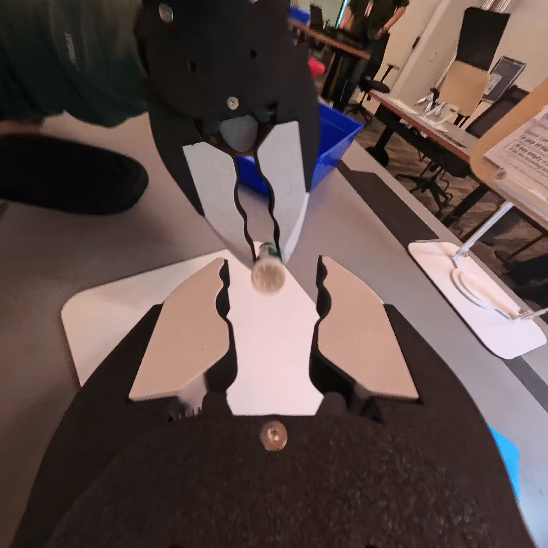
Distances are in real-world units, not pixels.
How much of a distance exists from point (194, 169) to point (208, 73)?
1.82 inches

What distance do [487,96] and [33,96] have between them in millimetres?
3599

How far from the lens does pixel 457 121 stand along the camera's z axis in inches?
88.41

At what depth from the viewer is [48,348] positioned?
0.183m

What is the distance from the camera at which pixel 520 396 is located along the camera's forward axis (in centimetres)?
29.3

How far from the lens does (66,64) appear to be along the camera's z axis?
0.630 feet

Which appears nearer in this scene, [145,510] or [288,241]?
[145,510]

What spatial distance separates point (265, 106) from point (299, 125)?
0.070ft

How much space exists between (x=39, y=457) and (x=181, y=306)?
0.537 ft

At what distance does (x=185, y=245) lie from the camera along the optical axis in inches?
11.32

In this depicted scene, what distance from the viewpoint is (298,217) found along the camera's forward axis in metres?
0.155

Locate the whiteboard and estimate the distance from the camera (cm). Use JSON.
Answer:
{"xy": [142, 299], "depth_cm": 22.8}

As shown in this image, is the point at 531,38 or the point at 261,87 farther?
the point at 531,38

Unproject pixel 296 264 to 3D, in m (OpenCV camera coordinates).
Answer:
(0.032, -0.013, 0.323)

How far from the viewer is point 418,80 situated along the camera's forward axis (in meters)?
4.079

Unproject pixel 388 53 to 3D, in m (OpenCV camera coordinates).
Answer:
(2.019, -3.899, 4.060)

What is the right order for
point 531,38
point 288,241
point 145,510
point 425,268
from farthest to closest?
point 531,38 > point 425,268 > point 288,241 > point 145,510

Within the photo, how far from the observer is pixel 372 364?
0.068 m
